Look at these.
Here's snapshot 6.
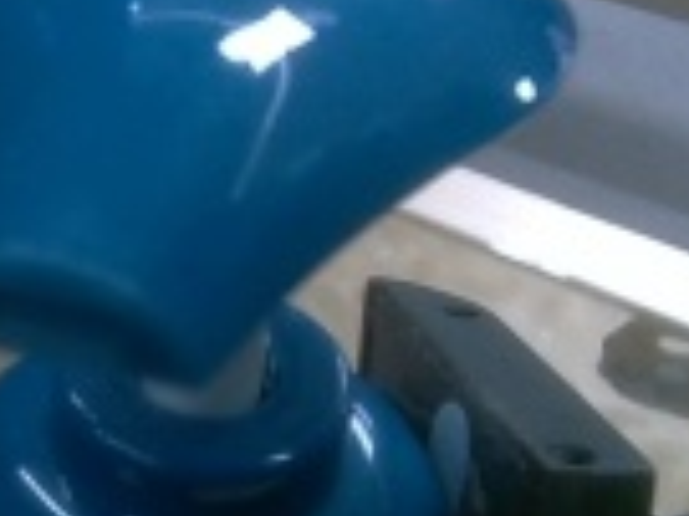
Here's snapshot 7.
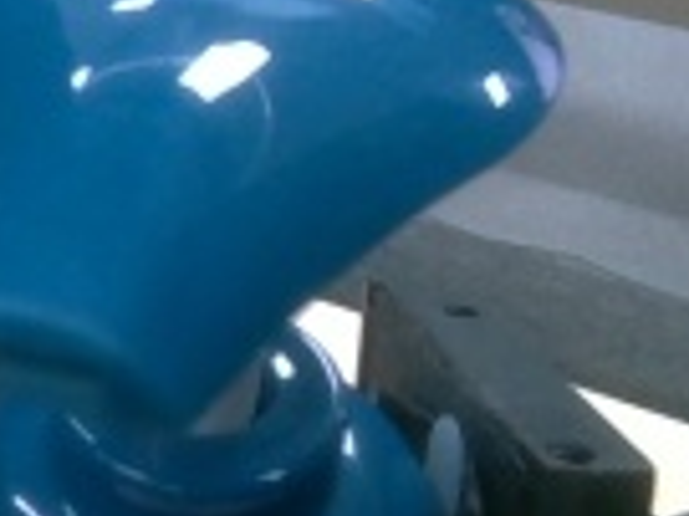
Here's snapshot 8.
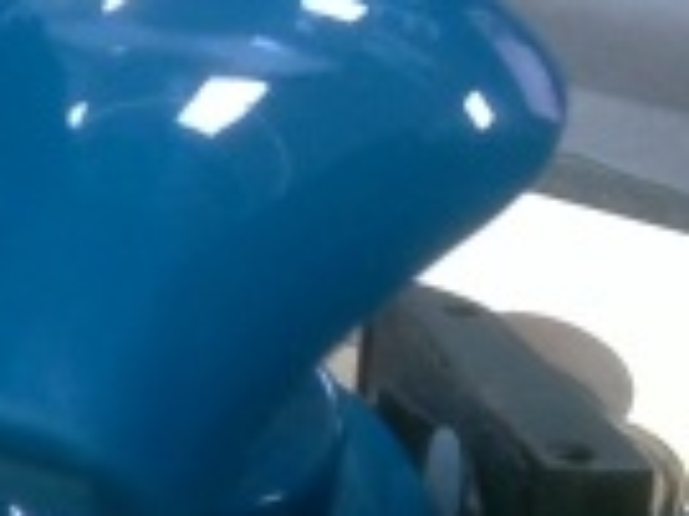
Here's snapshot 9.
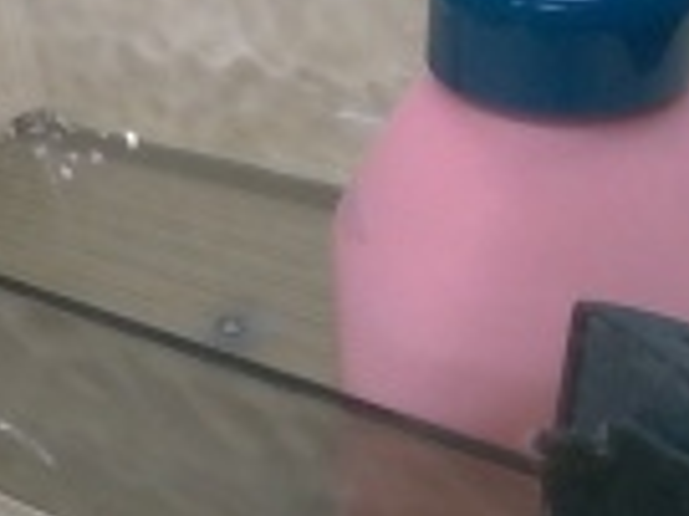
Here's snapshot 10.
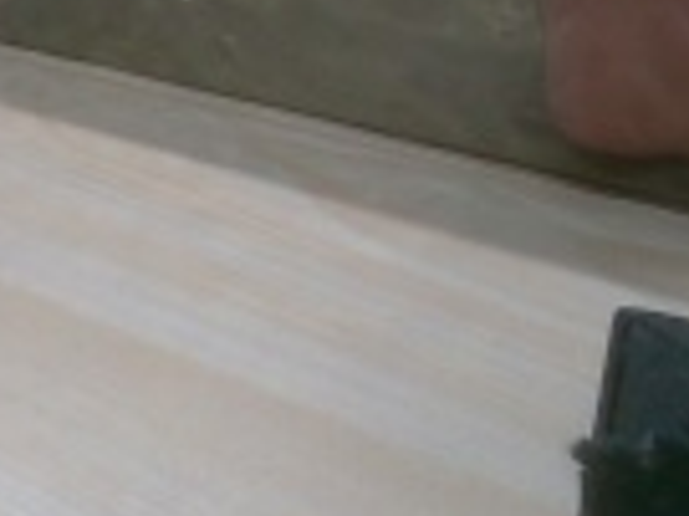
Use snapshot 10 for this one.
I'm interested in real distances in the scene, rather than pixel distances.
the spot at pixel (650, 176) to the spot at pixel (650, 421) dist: 16.5 centimeters.
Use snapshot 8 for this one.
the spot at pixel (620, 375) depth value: 32.8 centimeters.
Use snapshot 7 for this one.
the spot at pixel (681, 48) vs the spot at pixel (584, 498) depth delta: 221.5 centimeters.
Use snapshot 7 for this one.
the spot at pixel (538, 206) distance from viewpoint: 179.6 centimeters.
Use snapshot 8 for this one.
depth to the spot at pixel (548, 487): 7.5 centimeters.
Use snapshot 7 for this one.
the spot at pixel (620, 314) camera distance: 160.3 centimeters.
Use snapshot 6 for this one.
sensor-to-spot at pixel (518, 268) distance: 33.9 centimeters.
